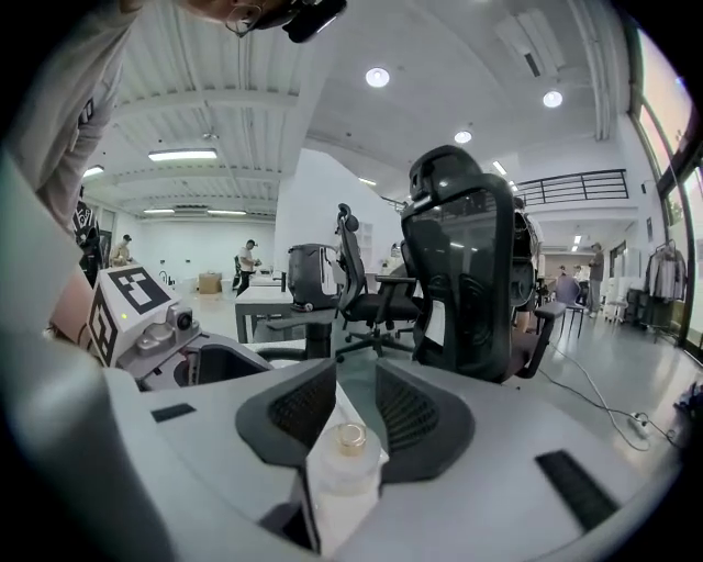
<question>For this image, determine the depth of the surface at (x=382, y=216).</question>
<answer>Around 4.30m.</answer>
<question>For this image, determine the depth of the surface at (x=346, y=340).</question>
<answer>Around 1.54m.</answer>
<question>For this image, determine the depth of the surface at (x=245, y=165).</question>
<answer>Around 2.47m.</answer>
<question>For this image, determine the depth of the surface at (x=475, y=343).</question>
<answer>Around 0.48m.</answer>
